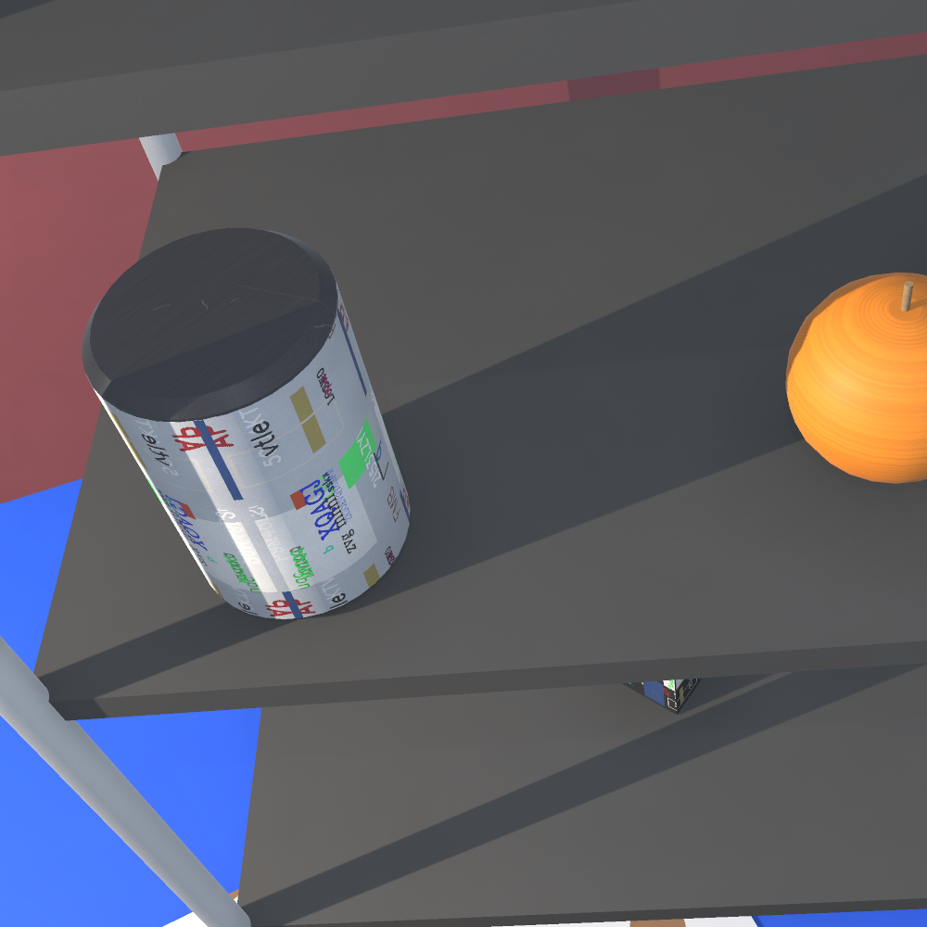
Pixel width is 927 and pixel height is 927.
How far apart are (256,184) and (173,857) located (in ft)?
0.947

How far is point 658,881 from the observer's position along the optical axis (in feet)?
1.852

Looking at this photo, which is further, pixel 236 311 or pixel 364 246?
pixel 364 246

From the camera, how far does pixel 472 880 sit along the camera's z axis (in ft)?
1.899

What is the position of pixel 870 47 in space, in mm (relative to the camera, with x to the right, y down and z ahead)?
(248, -253, 769)

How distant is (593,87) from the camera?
73.9 cm

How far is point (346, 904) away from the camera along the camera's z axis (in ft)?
1.908

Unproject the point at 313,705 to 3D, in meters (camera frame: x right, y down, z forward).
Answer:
(-0.077, 0.125, 0.649)

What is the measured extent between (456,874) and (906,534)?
0.287 metres

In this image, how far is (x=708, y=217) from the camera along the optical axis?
500mm

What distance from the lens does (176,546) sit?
44.2cm

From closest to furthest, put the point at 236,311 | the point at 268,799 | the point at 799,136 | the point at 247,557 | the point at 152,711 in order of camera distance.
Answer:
the point at 236,311 → the point at 247,557 → the point at 152,711 → the point at 799,136 → the point at 268,799

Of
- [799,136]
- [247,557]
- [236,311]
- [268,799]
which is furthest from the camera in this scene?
[268,799]

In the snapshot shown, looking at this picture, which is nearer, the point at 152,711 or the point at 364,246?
the point at 152,711

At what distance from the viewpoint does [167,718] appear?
677mm

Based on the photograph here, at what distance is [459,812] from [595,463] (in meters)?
0.240

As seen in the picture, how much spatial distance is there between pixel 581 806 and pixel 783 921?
0.102m

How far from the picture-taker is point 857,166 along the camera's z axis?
50.4 cm

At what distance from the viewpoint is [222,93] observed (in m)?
0.227

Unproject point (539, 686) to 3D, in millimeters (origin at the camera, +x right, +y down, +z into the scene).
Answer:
(24, 70, 398)

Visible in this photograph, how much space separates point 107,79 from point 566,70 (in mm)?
82

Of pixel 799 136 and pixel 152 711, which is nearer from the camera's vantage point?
pixel 152 711

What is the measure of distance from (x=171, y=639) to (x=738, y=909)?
0.292m
